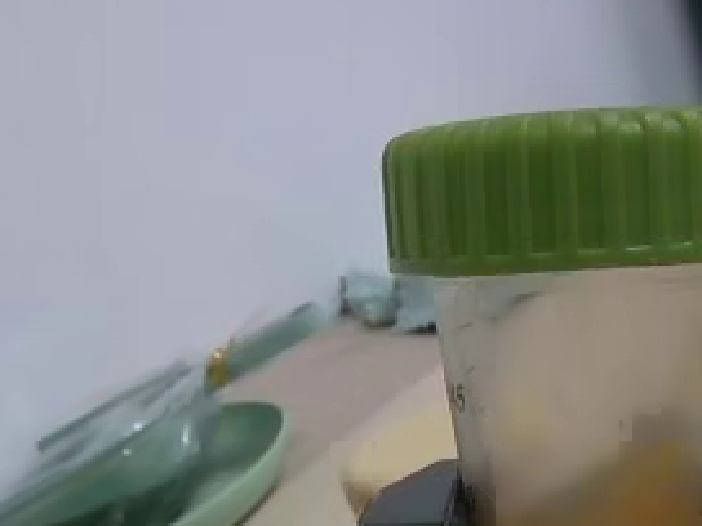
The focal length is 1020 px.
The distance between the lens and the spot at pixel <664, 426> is 8 cm.
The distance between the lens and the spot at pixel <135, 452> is 50 cm.
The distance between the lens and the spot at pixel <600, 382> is 8 cm.
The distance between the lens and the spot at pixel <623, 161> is 7 cm.
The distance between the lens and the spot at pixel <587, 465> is 8 cm.
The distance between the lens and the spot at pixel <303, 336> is 55 cm.
